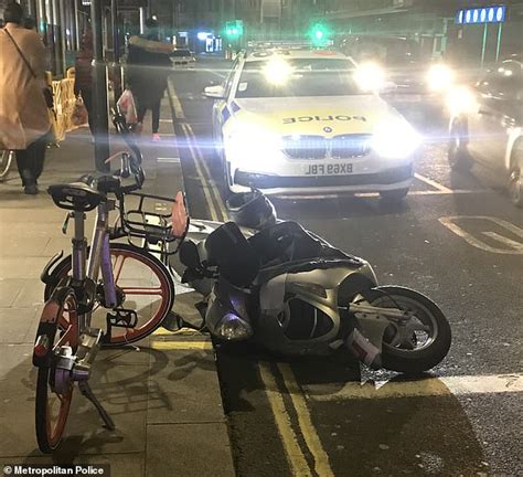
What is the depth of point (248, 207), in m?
4.986
